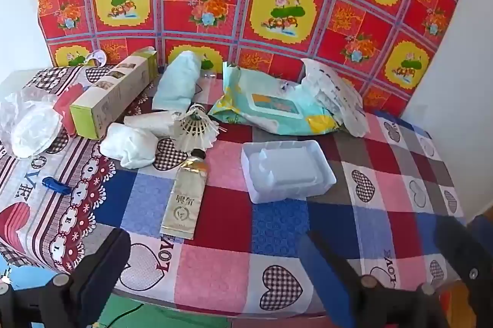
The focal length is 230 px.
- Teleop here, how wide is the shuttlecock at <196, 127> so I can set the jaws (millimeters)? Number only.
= 65
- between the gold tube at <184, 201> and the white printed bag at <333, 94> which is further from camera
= white printed bag
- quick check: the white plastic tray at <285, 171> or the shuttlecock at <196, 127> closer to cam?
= white plastic tray
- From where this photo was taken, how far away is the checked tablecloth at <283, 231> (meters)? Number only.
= 0.259
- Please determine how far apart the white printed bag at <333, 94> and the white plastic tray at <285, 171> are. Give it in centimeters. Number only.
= 15.4
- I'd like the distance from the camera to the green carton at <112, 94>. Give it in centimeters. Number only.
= 29.3
